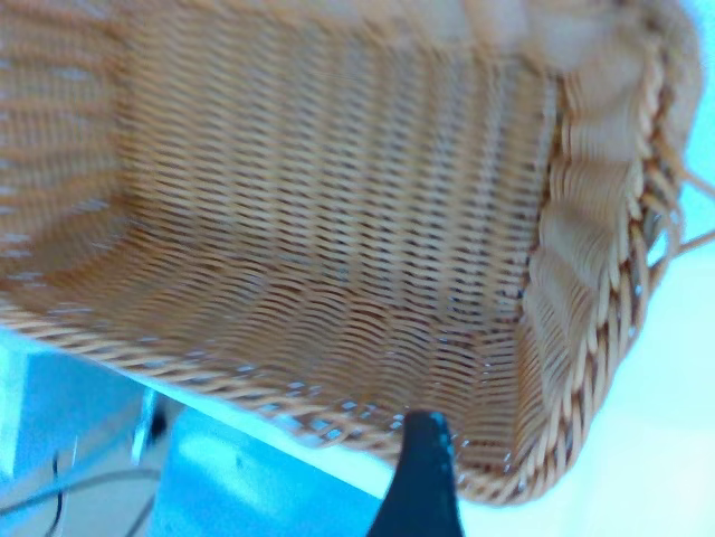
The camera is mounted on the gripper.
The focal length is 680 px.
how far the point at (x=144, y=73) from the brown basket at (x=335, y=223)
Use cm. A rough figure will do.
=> The distance from the point at (x=144, y=73) to the brown basket at (x=335, y=223) is 15 centimetres.
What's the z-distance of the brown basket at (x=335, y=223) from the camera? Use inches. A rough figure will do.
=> Seen from the camera, the brown basket at (x=335, y=223) lies at a depth of 16 inches.
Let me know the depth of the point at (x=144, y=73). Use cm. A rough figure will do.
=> From the viewpoint of this photo, the point at (x=144, y=73) is 42 centimetres away.
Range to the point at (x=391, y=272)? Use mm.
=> The point at (x=391, y=272) lies at roughly 401 millimetres from the camera.
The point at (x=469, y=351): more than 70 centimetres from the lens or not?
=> No.
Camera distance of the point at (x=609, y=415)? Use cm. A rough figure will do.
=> In camera coordinates, the point at (x=609, y=415) has a depth of 39 centimetres.
